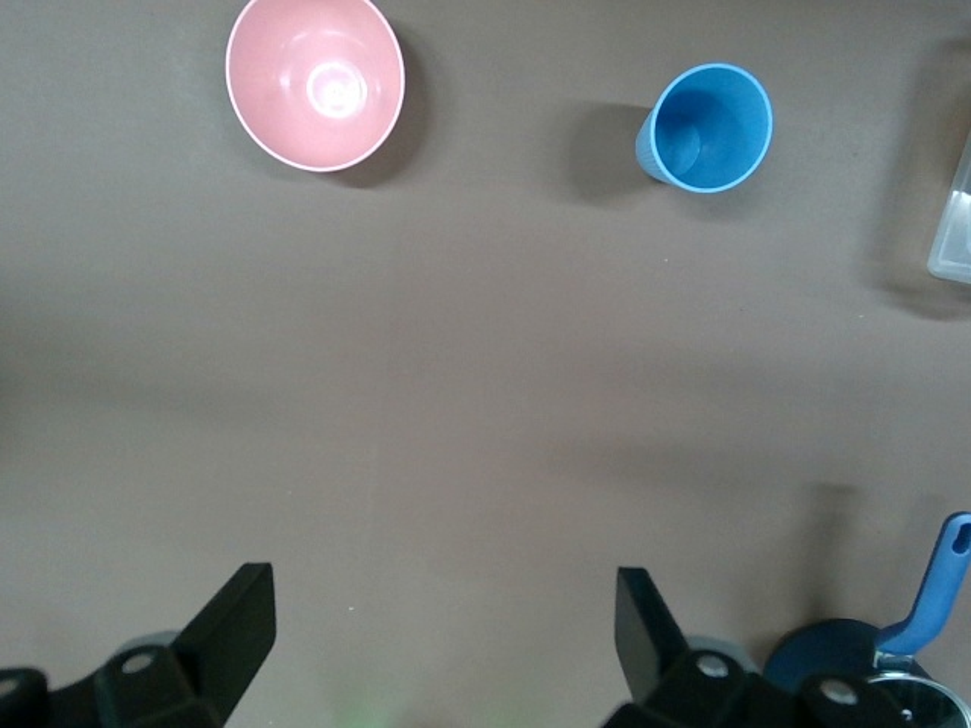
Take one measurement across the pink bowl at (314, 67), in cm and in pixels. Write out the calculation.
True size ≈ 13.4 cm
Edge pixels: (228, 85), (404, 85)
Size in the image = 404 − 228 = 176 px
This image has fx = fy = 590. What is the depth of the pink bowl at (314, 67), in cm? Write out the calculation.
Depth = focal length × true size / size in the image = 590 × 13.4 / 176 = 44.9 cm
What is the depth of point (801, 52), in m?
0.478
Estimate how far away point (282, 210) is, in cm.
51.6
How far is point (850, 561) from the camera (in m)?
0.596
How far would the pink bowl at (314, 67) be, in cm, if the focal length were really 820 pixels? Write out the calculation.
Depth = focal length × true size / size in the image = 820 × 13.4 / 176 = 62.4 cm
